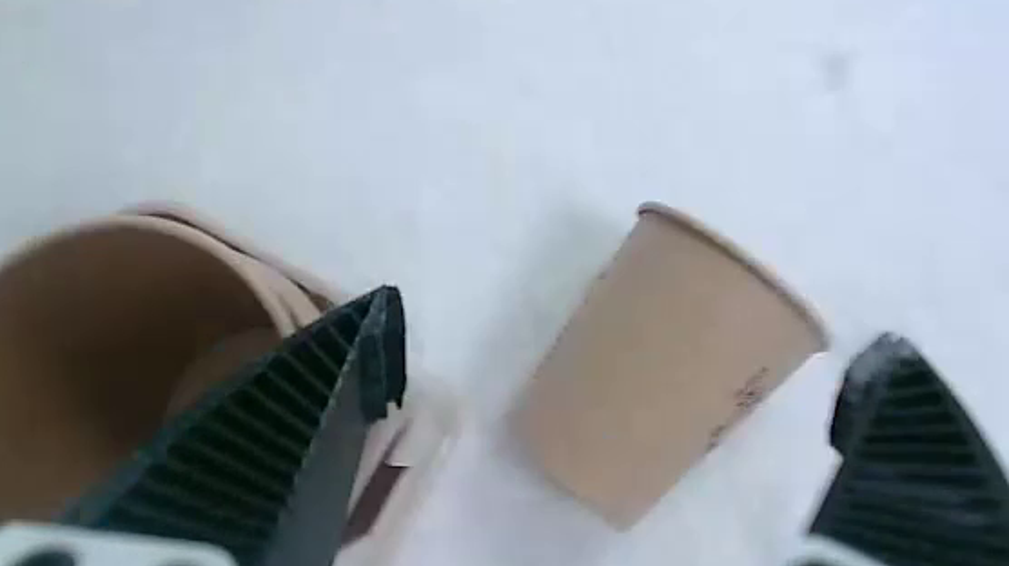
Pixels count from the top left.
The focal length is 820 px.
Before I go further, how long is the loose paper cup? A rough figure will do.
3 inches

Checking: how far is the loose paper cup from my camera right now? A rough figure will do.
9 inches

